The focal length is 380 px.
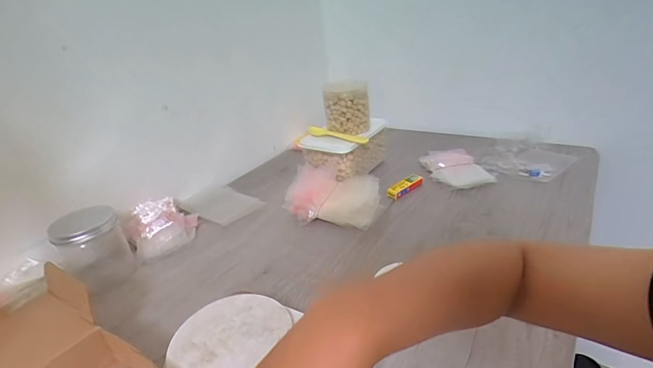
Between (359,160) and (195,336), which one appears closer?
(195,336)

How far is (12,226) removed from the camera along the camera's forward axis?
0.573 metres

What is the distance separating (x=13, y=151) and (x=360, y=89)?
1.946 feet

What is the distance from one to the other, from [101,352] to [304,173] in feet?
1.383

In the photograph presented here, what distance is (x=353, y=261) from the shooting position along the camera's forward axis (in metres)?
0.572

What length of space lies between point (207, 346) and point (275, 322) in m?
0.077

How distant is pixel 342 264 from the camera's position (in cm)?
56.7

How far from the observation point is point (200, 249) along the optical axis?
650 mm

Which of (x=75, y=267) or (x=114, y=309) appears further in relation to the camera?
(x=75, y=267)

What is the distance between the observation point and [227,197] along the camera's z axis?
796 mm

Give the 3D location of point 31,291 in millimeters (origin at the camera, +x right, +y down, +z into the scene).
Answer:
(-412, 150, 528)

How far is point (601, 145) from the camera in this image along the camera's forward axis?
85.7 centimetres

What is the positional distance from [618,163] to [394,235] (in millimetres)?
623

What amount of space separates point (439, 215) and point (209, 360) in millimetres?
457

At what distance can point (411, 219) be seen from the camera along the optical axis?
68.6 cm

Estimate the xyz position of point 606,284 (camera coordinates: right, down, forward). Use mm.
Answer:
(200, 72, 270)

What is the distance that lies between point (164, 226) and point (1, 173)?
0.776 ft

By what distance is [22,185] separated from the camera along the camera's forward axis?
1.865ft

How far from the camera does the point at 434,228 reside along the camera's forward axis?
660mm

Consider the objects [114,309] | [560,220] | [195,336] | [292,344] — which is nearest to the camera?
[292,344]

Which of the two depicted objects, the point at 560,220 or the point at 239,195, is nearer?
the point at 560,220

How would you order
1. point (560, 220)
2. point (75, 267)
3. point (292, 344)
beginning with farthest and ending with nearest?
point (560, 220), point (75, 267), point (292, 344)

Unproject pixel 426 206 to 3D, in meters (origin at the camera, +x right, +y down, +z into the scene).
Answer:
(0.189, 0.042, 0.712)
